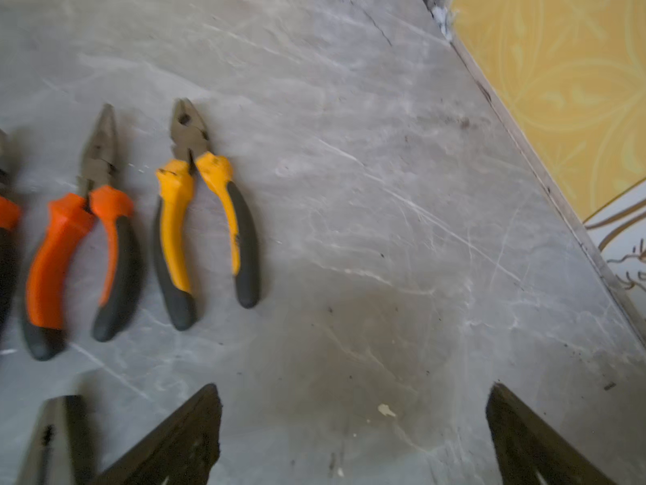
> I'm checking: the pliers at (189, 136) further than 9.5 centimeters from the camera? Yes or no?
yes
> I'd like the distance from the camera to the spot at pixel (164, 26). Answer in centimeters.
Approximately 29.7 centimeters.
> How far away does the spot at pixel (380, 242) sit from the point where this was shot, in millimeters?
It's roughly 197 millimeters from the lens.
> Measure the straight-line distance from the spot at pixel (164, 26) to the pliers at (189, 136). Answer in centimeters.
Straight line: 17.2 centimeters.
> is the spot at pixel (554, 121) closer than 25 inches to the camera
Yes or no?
yes
